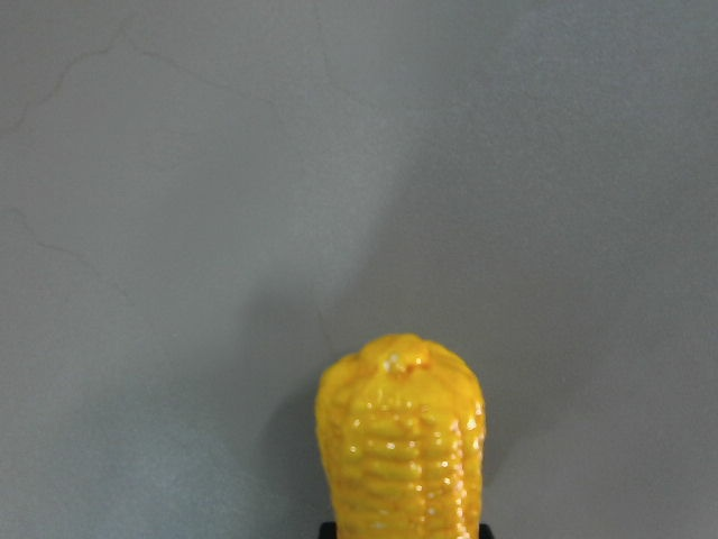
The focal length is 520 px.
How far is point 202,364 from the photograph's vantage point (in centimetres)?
17.1

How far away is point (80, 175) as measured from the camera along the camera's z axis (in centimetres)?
16.4

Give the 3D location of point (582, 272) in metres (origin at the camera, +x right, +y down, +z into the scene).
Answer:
(0.071, 0.001, 0.163)

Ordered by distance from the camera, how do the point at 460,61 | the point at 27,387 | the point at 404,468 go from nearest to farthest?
the point at 404,468 → the point at 460,61 → the point at 27,387

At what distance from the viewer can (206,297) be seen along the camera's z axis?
0.550 feet

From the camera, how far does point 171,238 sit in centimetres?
16.5

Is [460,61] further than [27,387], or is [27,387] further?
[27,387]

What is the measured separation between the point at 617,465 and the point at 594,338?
45mm

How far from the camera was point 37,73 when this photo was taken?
0.159 m

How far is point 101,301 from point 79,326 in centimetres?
1.2

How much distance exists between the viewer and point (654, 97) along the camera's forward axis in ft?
0.506

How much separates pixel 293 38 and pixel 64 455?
0.158 metres

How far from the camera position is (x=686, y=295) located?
16.3cm

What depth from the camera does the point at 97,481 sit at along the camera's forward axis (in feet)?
0.586

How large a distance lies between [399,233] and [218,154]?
0.062 m

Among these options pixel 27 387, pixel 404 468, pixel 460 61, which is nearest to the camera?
pixel 404 468

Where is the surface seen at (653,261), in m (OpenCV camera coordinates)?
(0.092, -0.002, 0.162)

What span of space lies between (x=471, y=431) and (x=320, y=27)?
0.397 ft

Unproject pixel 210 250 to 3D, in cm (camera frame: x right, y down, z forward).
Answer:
(-4.8, -0.5, 16.6)

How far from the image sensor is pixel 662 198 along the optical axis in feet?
0.522

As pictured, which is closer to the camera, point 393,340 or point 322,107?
point 393,340

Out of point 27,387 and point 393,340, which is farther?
point 27,387

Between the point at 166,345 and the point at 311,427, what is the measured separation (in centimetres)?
5.5
